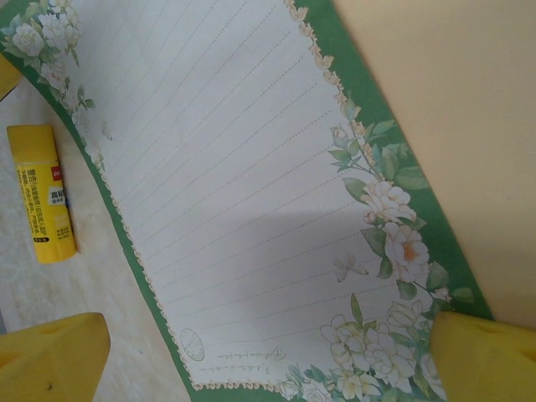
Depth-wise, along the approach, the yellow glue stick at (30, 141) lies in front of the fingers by 14 cm.
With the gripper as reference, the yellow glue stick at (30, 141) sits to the left.
